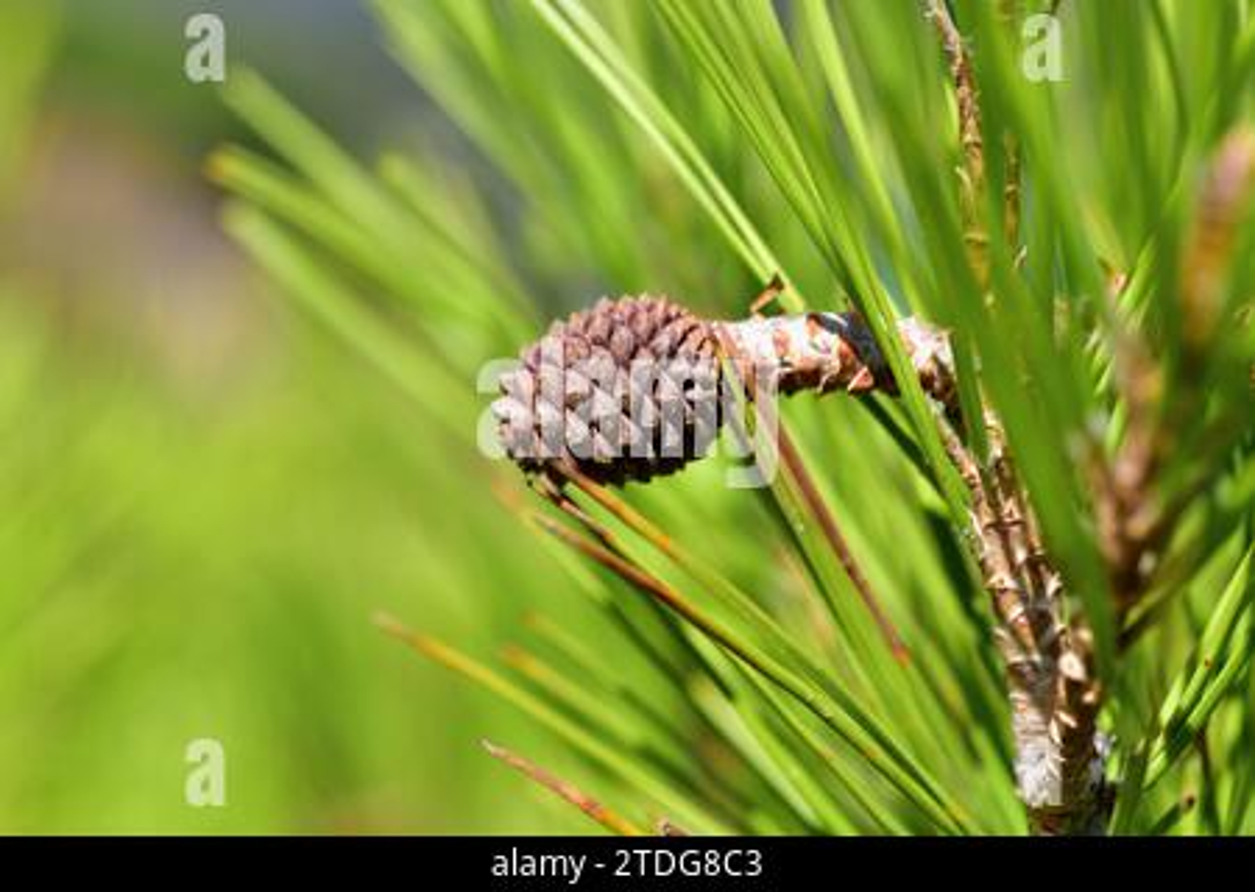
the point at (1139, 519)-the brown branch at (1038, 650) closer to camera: The point at (1139, 519)
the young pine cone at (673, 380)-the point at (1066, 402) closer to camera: The point at (1066, 402)
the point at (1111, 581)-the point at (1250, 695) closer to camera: The point at (1111, 581)
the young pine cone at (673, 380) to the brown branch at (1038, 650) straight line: 43 mm
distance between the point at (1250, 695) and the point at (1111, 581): 81 mm
